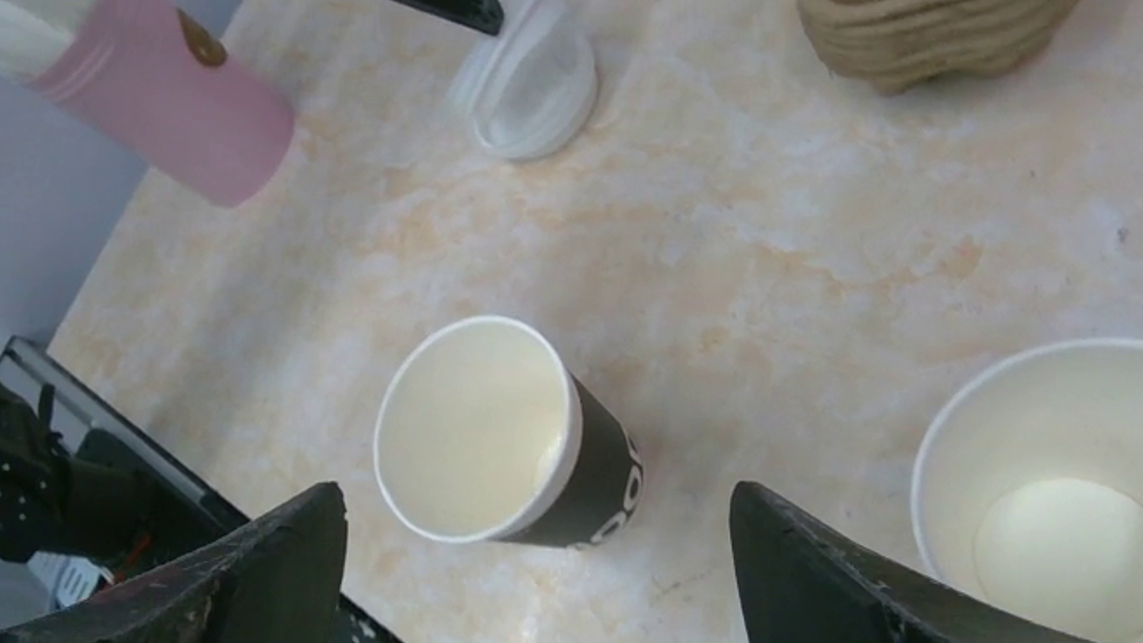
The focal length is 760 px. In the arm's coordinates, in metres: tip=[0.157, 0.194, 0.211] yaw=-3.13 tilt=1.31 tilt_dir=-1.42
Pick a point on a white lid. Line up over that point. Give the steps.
White lid: at (523, 87)
Going straight down, the gripper lands at: (774, 612)
Gap right in the picture ≈ -0.098 m
Gap up in the picture ≈ 0.289 m
Picture right, in the arm's axes = (cos(yaw), sin(yaw)) = (cos(-3.13), sin(-3.13)) = (-1.000, -0.012)
Picture up, in the arm's axes = (-sin(yaw), cos(yaw)) = (0.012, -1.000)
Move = gap right × picture right + gap up × picture up = -0.098 × (-1.000, -0.012) + 0.289 × (0.012, -1.000) = (0.101, -0.288) m
Goal = tip + move = (0.157, 0.194) + (0.101, -0.288) = (0.258, -0.094) m
Length of the move = √(0.101² + (-0.288)²) = 0.305 m
Lined up before the move (within 0.02 m)? 0.305 ≥ 0.02, so no
